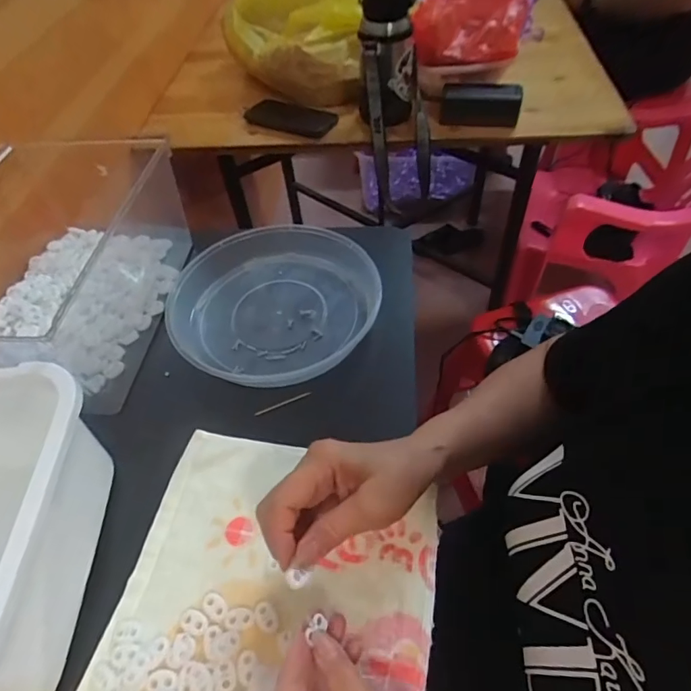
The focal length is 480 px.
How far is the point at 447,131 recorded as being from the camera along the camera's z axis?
85.9 centimetres

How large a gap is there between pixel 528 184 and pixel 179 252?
912mm

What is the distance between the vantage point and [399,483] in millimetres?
323

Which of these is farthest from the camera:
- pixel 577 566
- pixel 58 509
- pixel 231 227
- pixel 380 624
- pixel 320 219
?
pixel 320 219

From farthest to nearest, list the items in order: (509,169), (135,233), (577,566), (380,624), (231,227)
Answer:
(231,227)
(509,169)
(135,233)
(380,624)
(577,566)

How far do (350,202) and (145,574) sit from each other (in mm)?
1861

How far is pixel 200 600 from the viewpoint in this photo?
372mm

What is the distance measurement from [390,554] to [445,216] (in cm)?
156.6

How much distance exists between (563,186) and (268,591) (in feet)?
4.775

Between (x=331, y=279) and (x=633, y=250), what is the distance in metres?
0.969

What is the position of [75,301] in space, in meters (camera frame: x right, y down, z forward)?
(-0.317, -0.051, 0.560)

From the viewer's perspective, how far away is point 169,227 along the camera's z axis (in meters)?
0.680

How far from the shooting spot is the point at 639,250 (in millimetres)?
1206

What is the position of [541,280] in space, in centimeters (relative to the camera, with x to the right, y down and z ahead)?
(53.3, -17.7, 129.7)

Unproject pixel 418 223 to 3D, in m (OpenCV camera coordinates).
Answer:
(0.265, -0.445, 1.742)

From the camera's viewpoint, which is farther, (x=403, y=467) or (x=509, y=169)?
(x=509, y=169)

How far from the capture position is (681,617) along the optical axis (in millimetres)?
462

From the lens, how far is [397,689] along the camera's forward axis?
12.96 inches

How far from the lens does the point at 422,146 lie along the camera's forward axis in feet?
2.747

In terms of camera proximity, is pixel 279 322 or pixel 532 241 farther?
pixel 532 241

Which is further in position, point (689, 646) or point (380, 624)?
point (689, 646)

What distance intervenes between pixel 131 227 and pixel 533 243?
3.280 ft

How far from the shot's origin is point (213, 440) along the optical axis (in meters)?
0.458
